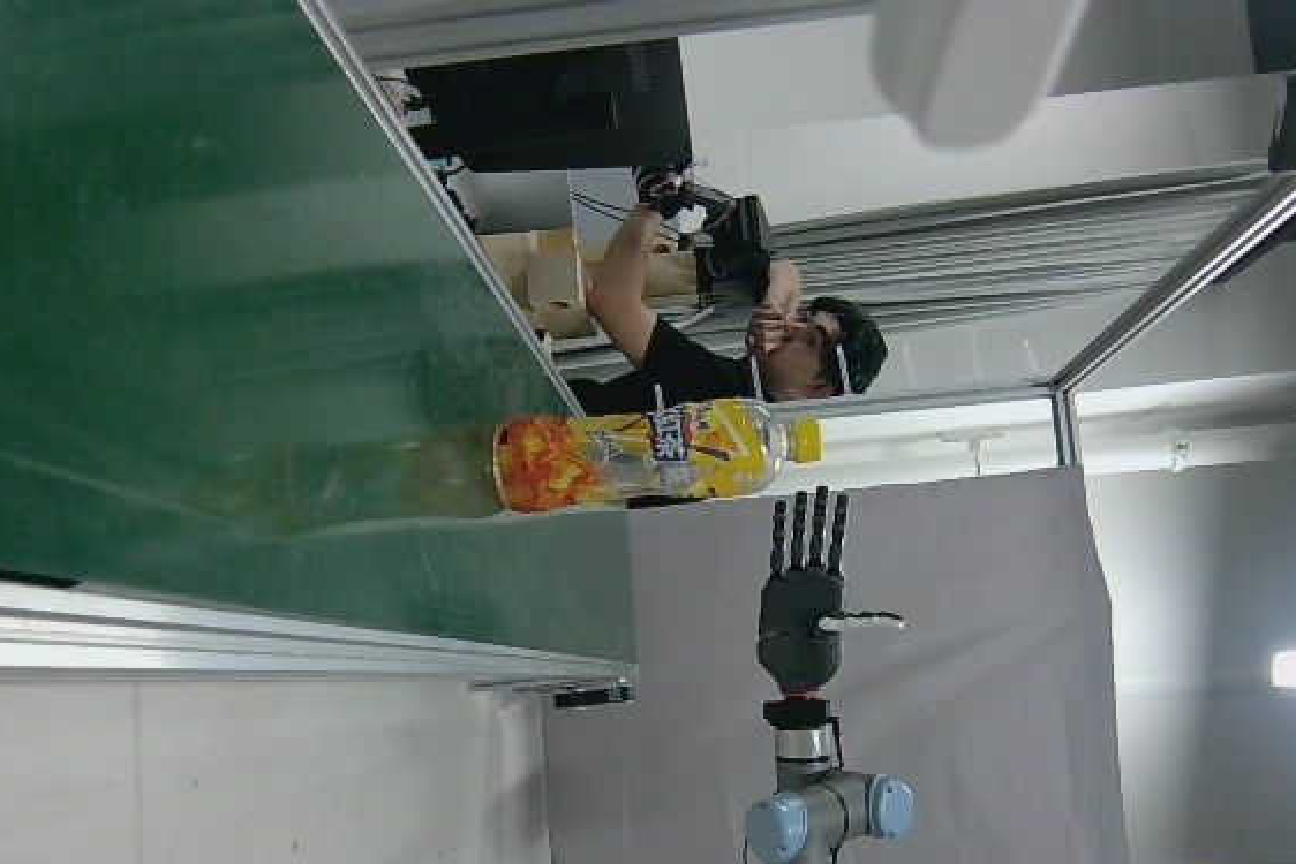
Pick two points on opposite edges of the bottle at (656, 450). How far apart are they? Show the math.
Actual size ≈ 5.9 cm
Edge pixels: (654, 413), (660, 494)
Apparent size = √((660 - 654)² + (494 - 413)²) = 81 px
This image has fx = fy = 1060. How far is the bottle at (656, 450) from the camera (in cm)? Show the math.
Depth = focal length · actual size / apparent size = 1060 · 5.9 / 81 = 77.2 cm
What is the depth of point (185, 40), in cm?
33.1
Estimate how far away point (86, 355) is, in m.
0.262
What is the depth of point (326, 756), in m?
0.893
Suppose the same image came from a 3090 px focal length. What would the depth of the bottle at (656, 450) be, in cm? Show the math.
Depth = focal length · actual size / apparent size = 3090 · 5.9 / 81 = 225.1 cm
